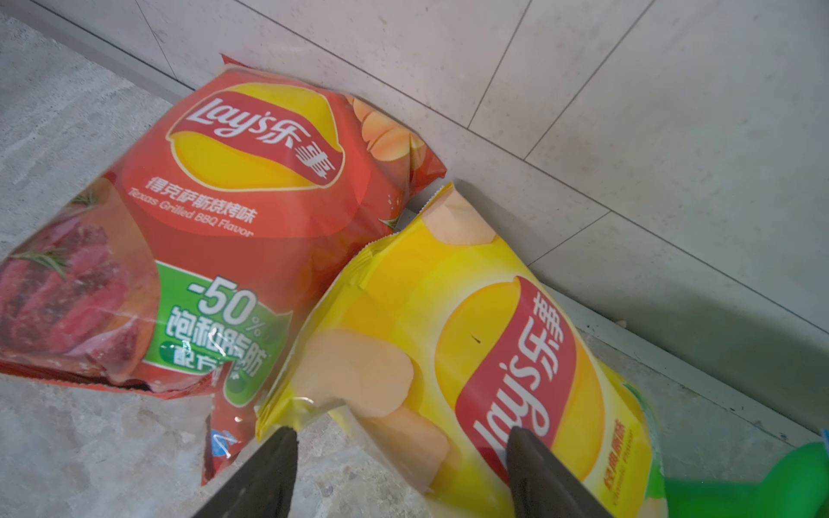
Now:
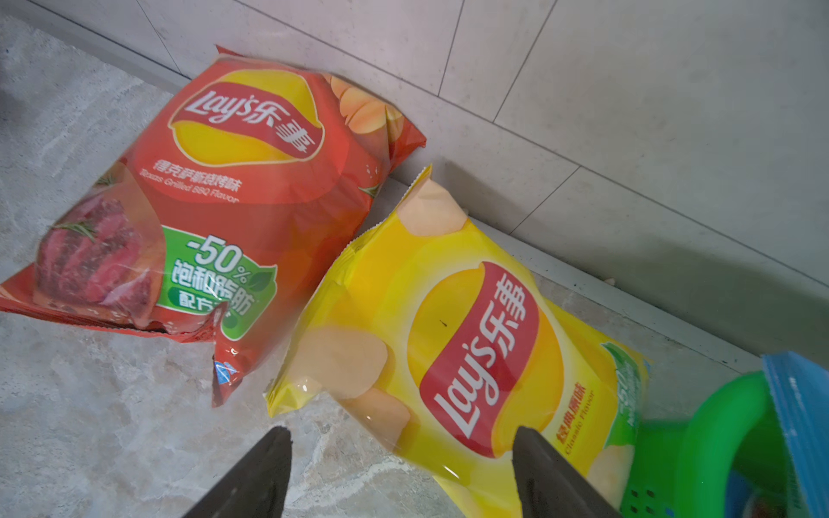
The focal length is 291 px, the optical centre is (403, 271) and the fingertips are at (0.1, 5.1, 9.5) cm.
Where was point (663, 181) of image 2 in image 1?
[697, 231]
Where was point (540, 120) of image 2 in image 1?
[576, 162]
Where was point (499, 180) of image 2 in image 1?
[520, 216]
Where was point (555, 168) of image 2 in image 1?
[583, 211]
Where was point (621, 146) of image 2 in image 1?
[658, 195]
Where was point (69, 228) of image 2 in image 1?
[32, 259]
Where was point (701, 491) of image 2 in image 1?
out of view
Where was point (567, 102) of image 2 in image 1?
[610, 146]
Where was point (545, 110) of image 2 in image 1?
[583, 153]
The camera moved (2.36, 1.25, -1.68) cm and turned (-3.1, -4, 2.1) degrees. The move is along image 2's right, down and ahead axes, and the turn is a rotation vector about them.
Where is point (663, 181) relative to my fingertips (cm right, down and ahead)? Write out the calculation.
Same point in image 1: (697, 231)
Lens distortion: small
Corrected for the turn = (697, 231) rotated by (3.1, 4, -2.1) degrees = (743, 199)
Disparity in x = 743 - 663 = 80 px
Pixels from centre = 743 - 403 = 340 px
Depth = (focal length * move right - pixels from centre * move ahead) / disparity = (291 * 2.36 - 340 * (-1.68)) / 80 = (686.76 - (-571.2)) / 80 = 1257.96 / 80 = 15.7 cm
Right of the camera ~ 14.1 cm
Down from the camera ~ -4.6 cm
From the fingertips = (right, down, depth) - fingertips = (14.1, -4.6, 15.7) - (0.1, 5.1, 9.5) = (14.0, -9.7, 6.2) cm
Is that point where the fingertips would close? no
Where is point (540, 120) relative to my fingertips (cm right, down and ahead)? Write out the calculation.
Same point in image 1: (576, 162)
Lens distortion: small
Corrected for the turn = (576, 162) rotated by (3.1, 4, -2.1) degrees = (604, 131)
Disparity in x = 604 - 540 = 64 px
Pixels from centre = 604 - 403 = 201 px
Depth = (focal length * move right - pixels from centre * move ahead) / disparity = (291 * 2.36 - 201 * (-1.68)) / 64 = (686.76 - (-337.68)) / 64 = 1024.44 / 64 = 16.0 cm
Right of the camera ~ 7.5 cm
Down from the camera ~ -7.8 cm
From the fingertips = (right, down, depth) - fingertips = (7.5, -7.8, 16.0) - (0.1, 5.1, 9.5) = (7.4, -12.9, 6.5) cm
Is that point where the fingertips would close? no
